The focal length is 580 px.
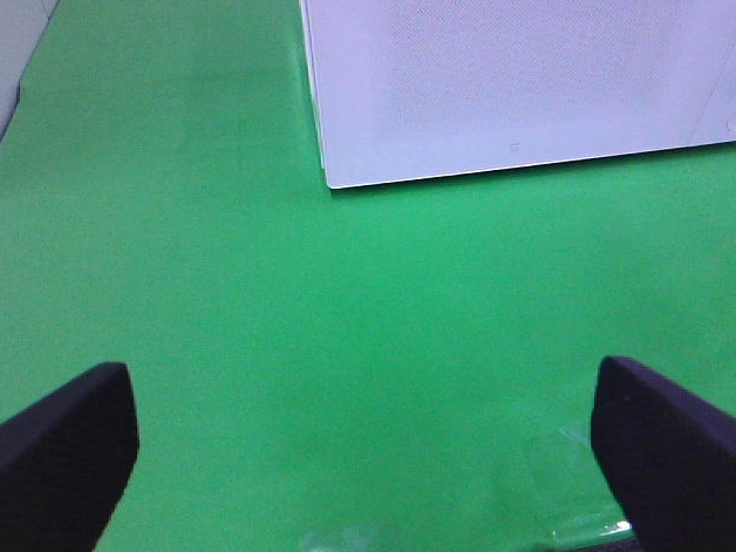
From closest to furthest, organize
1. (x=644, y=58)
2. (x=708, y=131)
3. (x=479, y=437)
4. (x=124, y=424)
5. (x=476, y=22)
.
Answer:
(x=124, y=424), (x=479, y=437), (x=476, y=22), (x=644, y=58), (x=708, y=131)

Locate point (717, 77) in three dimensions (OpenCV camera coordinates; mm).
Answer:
(309, -175, 510)

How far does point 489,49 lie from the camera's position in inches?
17.93

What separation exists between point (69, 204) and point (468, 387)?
1.353ft

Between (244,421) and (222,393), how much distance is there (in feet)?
0.095

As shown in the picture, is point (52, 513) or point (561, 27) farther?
point (561, 27)

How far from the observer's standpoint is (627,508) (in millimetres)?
112

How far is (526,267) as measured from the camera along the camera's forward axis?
0.483 m

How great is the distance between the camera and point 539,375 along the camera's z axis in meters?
0.417

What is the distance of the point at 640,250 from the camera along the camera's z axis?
19.33 inches

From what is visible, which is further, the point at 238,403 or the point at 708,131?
the point at 708,131

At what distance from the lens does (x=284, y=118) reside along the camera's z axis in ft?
2.091

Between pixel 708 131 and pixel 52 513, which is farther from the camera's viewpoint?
pixel 708 131

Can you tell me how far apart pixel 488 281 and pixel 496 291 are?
0.44 inches

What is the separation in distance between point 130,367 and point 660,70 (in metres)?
0.495

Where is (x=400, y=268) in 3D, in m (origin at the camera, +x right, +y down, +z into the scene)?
(0.027, -0.006, 0.487)

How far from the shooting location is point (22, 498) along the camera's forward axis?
0.277 feet

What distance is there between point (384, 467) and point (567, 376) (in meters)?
0.145

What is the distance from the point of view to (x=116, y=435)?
4.42 inches

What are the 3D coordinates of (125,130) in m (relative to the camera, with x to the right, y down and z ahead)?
(-0.266, -0.160, 0.633)

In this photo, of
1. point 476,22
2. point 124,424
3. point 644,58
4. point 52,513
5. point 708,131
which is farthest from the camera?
point 708,131

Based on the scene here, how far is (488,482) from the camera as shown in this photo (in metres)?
0.369

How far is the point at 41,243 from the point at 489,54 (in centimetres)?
42.3
